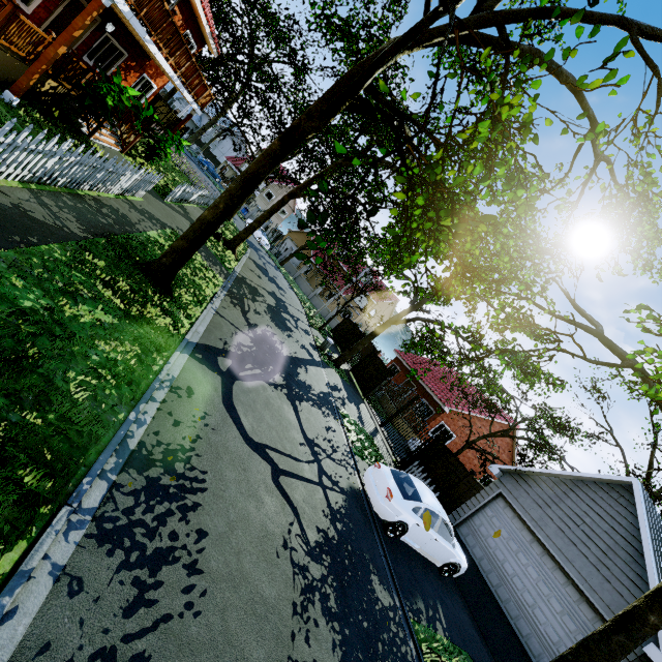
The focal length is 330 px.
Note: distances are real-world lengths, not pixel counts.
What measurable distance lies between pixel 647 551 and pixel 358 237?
1568cm

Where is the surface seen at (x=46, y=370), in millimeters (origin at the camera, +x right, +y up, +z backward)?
(-3501, -489, -4066)

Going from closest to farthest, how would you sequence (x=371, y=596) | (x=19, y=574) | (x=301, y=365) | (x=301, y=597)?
(x=19, y=574) → (x=301, y=597) → (x=371, y=596) → (x=301, y=365)

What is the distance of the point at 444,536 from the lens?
33.7ft

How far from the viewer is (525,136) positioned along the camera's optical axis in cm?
347

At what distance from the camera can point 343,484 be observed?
30.8ft

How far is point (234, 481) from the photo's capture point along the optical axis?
5594mm

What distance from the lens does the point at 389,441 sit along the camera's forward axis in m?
18.6

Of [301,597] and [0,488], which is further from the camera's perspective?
[301,597]

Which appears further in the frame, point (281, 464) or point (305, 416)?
point (305, 416)

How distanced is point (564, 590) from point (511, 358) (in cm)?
936

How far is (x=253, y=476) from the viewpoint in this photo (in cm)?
615

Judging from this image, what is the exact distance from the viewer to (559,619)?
32.9ft

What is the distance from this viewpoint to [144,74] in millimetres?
16516

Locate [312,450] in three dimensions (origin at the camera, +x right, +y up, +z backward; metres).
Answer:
(-0.51, -3.34, -9.25)

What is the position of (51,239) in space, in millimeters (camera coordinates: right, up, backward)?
(-4983, 1630, -5895)

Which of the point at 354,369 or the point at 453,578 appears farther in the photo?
the point at 354,369

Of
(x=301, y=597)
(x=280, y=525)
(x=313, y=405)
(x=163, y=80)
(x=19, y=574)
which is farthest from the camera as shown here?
(x=163, y=80)

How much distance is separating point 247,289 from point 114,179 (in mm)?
8001

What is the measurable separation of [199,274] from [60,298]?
6.90 m

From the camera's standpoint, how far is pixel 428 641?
23.4ft

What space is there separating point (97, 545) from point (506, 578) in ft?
44.4

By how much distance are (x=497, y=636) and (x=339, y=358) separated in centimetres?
1455
